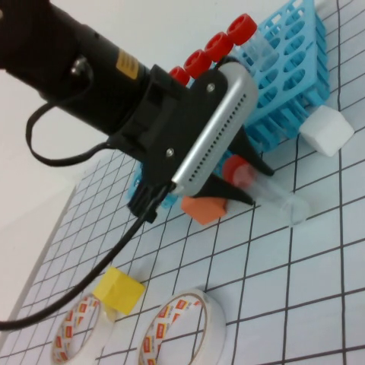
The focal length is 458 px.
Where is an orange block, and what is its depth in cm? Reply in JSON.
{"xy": [204, 207], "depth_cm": 45.5}
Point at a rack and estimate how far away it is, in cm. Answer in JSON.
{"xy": [295, 68], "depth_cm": 43.7}
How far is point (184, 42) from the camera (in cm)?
66.7
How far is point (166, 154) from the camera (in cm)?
26.9
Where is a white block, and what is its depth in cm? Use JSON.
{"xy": [327, 131], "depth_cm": 39.2}
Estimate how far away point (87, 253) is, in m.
0.65
